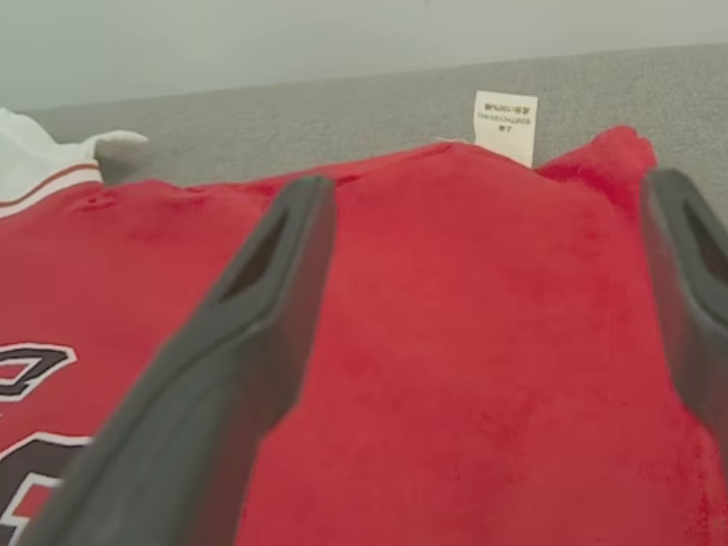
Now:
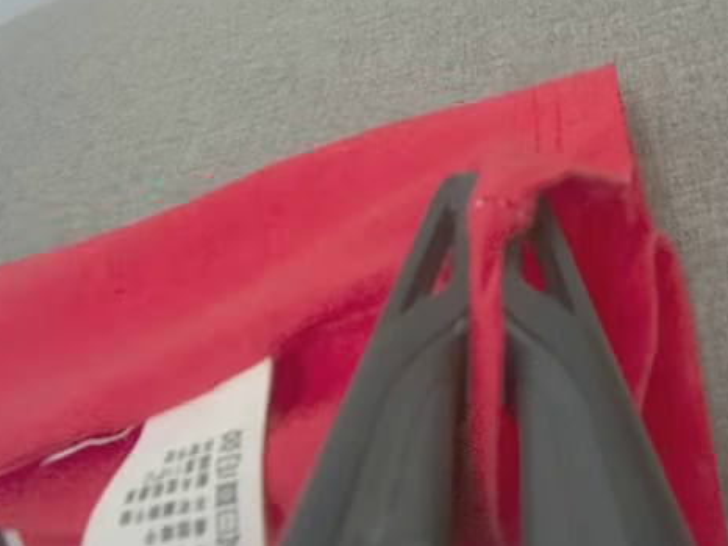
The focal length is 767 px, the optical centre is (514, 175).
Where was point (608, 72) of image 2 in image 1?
hidden
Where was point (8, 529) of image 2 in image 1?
hidden
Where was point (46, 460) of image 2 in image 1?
hidden
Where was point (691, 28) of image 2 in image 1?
[715, 201]
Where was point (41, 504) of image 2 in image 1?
hidden
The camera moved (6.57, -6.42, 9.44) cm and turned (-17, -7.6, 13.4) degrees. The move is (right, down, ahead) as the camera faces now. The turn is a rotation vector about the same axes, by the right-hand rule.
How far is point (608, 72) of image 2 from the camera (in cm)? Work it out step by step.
Match in image 1: hidden, so can't triangulate
Estimated depth ~ 17.5 cm
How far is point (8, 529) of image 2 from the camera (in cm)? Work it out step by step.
Match in image 1: hidden, so can't triangulate
Estimated depth ~ 16.0 cm
